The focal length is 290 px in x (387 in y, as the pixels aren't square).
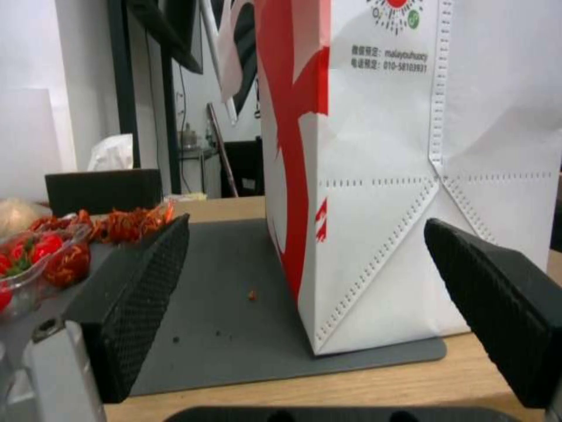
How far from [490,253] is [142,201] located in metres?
0.736

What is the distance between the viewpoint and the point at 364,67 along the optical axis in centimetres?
18.3

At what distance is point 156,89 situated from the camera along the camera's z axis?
1196mm

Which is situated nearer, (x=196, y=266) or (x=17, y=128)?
(x=196, y=266)

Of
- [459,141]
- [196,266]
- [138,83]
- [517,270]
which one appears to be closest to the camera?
[517,270]

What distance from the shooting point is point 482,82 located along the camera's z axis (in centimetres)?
19.9

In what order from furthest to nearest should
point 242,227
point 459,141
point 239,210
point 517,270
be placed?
point 239,210, point 242,227, point 459,141, point 517,270

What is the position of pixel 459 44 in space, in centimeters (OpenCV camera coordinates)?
(11.9, -8.5, 19.1)

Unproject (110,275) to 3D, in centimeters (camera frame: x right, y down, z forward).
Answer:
(-5.0, 1.4, 8.3)

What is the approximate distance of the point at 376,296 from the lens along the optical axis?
208 millimetres

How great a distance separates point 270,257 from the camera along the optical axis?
394 millimetres

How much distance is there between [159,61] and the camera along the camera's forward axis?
1.241 metres

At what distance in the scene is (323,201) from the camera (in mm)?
190

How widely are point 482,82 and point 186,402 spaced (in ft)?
0.842

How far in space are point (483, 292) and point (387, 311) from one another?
5.06 inches

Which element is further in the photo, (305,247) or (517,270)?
(305,247)

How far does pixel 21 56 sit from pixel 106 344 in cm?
92.8

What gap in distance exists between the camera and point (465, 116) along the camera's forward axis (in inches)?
7.91

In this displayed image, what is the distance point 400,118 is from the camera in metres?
0.193

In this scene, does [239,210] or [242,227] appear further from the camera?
[239,210]

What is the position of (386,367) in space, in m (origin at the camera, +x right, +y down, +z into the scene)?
(0.075, 0.083, 0.205)

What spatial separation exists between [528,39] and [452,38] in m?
0.056

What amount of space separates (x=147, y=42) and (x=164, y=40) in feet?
0.204
